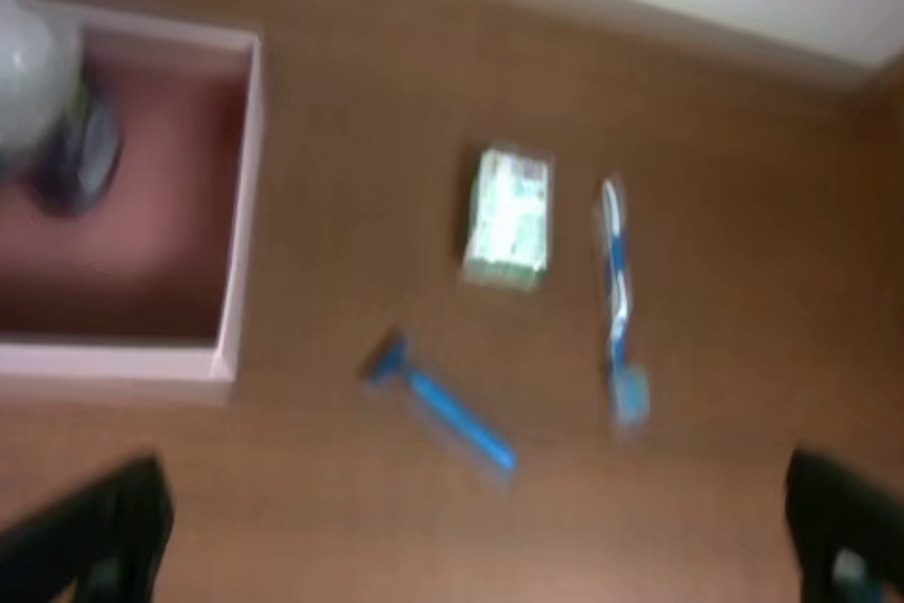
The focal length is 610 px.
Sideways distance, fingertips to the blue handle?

Left by 0.7 inches.

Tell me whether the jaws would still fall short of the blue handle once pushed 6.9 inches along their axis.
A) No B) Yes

B

